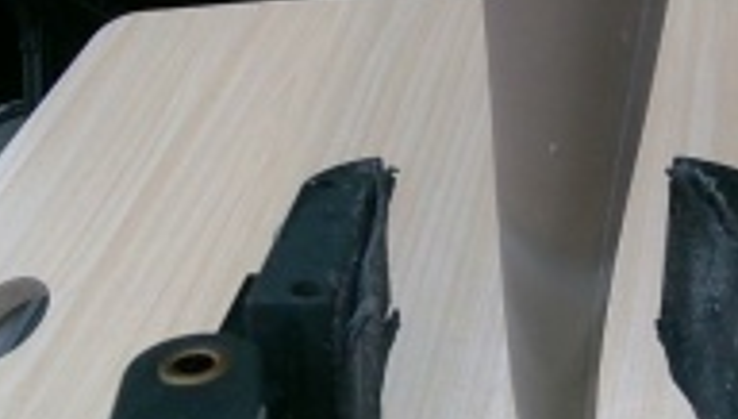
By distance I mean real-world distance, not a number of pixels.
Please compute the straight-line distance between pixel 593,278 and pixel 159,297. 33.8 cm
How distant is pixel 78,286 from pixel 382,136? 16.5 cm
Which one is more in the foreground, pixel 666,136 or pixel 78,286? pixel 666,136
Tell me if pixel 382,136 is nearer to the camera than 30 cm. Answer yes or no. no
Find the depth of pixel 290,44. 51.1 cm
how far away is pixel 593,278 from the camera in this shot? 8.6 cm
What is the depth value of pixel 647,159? 35.7 cm
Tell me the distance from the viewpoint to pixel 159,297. 40.1 cm
